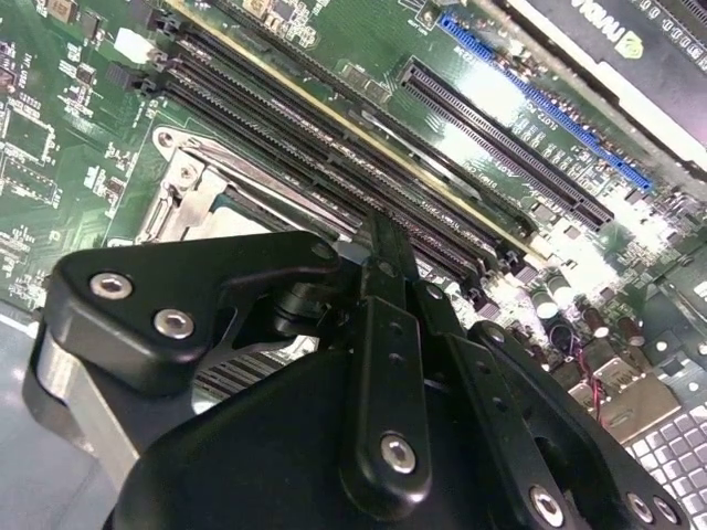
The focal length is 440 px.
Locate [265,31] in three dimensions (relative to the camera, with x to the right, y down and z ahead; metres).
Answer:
(-0.027, -0.073, 0.139)

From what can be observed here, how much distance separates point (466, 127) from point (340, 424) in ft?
0.356

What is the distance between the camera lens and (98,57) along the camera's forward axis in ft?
0.487

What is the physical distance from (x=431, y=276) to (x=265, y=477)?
13.5cm

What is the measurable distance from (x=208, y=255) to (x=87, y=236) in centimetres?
12.5

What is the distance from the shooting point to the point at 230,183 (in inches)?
6.45

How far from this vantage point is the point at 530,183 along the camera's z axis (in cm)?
15.2

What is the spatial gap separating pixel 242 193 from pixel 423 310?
8.6 centimetres

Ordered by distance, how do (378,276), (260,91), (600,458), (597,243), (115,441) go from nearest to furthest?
(115,441), (600,458), (378,276), (260,91), (597,243)

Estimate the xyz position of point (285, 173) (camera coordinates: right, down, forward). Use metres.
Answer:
(-0.025, -0.033, 0.163)

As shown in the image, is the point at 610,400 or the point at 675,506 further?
the point at 610,400

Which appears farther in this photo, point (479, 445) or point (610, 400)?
point (610, 400)

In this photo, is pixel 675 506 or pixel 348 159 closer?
pixel 675 506

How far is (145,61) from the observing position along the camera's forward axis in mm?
132

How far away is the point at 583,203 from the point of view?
6.00 inches

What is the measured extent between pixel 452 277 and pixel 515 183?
44 mm

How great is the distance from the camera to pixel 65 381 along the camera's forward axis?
74 mm

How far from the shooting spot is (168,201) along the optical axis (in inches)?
6.66

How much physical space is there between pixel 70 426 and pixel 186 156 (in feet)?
0.348

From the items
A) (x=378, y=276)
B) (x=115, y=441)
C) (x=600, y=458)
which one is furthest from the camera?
(x=378, y=276)

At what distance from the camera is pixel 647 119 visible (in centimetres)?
8.0

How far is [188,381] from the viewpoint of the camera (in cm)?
7.4

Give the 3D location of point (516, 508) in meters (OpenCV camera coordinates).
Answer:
(0.024, 0.036, 0.064)
